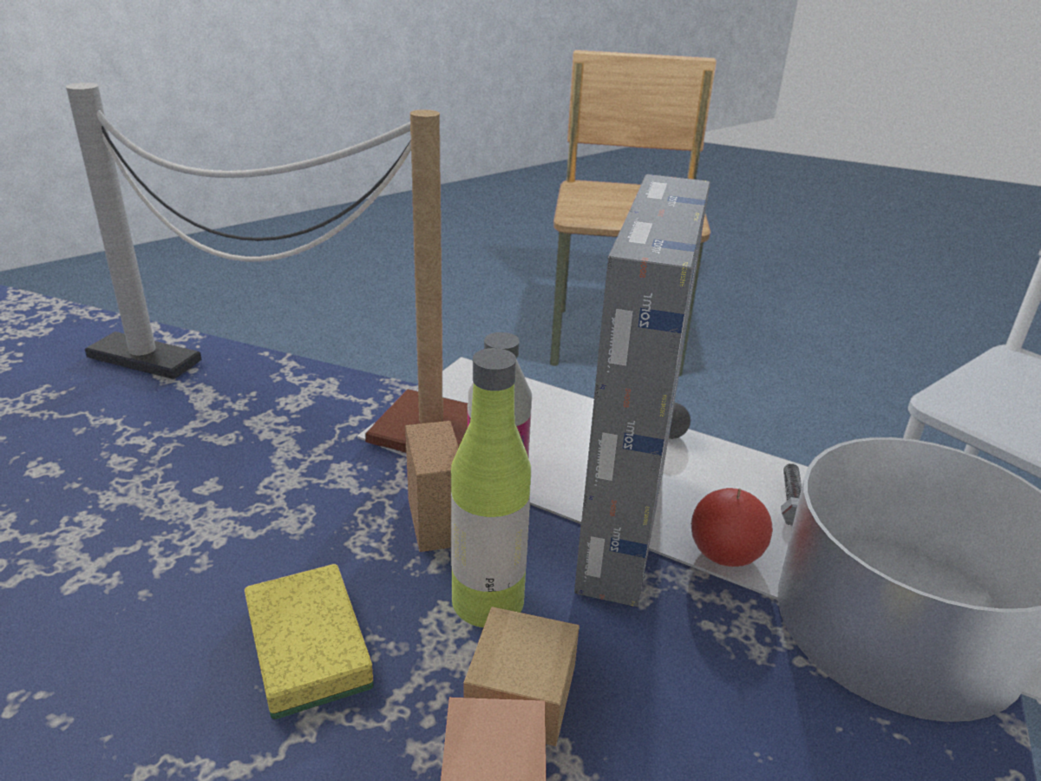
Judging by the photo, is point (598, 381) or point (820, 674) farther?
point (820, 674)

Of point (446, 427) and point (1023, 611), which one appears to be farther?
point (446, 427)

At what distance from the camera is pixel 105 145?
0.85 metres

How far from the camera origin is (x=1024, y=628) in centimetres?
54.5

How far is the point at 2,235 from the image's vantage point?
2919mm

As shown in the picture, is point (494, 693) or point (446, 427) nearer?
point (494, 693)

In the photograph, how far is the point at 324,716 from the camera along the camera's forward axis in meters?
0.58

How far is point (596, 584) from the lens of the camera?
0.68 metres

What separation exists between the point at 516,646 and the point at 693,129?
87.39 inches

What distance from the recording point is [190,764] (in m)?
0.55

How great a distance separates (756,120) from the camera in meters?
5.43

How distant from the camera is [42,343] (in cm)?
102.5

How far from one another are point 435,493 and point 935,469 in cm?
43.0

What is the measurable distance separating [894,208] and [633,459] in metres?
3.91

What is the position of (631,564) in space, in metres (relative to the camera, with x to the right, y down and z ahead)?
(0.090, 0.140, 0.658)

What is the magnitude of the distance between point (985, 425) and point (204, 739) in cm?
140.6

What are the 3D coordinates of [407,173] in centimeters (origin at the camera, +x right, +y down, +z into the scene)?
(-53.7, -103.1, 388.4)
